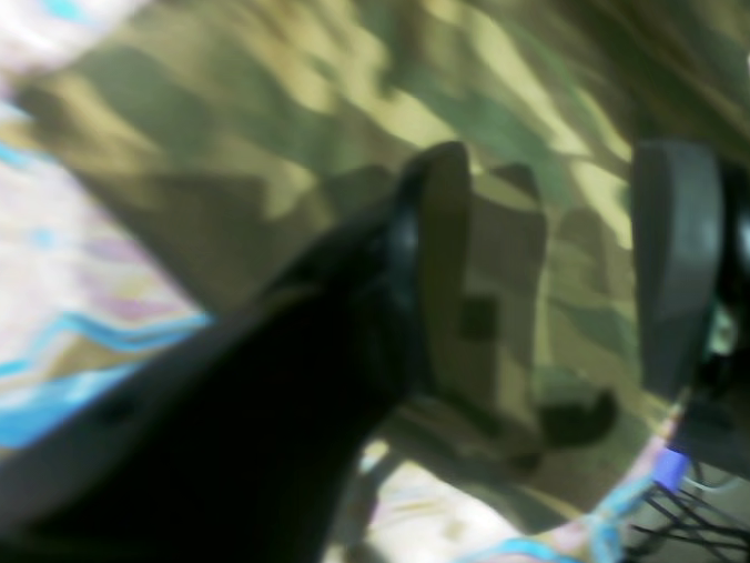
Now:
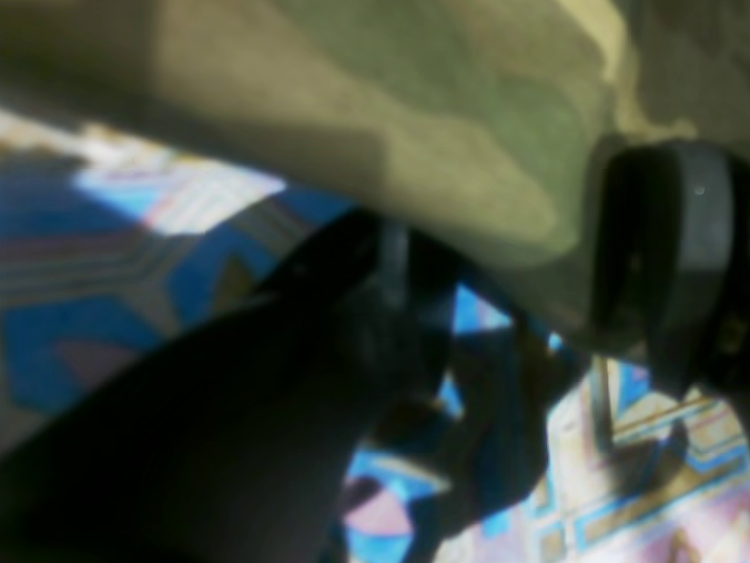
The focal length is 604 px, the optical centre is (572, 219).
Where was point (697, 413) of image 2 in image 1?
hidden
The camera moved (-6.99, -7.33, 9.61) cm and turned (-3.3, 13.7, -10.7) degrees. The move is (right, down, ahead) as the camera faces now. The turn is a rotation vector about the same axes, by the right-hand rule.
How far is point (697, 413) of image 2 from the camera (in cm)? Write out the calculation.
Match in image 1: hidden, so can't triangulate
Depth by eye ~ 16.0 cm
